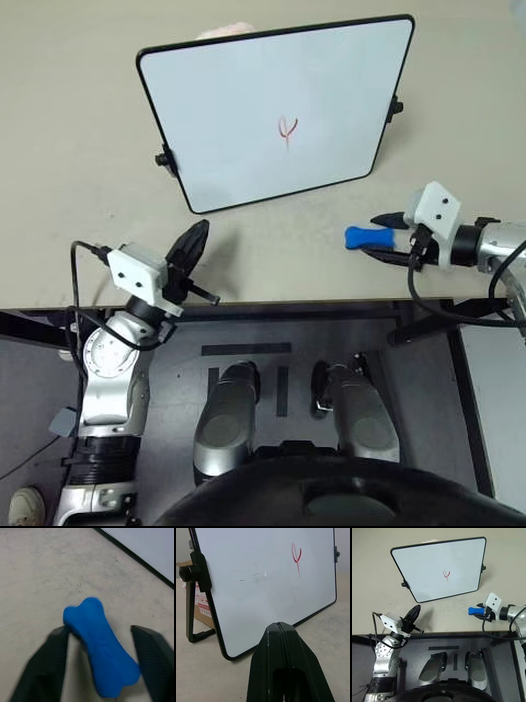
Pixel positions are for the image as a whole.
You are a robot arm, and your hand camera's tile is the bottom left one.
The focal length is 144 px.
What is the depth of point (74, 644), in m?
0.131
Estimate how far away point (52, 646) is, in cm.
7.4
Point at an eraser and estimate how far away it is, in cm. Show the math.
Pixel: (102, 651)
Opposite edges: (81, 603), (122, 687)
Span in the image = √((122 - 81)² + (687 - 603)²) = 93 px
Real span ≈ 6.8 cm
Depth = focal length · real span / span in the image = 144 · 6.8 / 93 = 10.5 cm
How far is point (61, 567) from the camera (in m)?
0.166
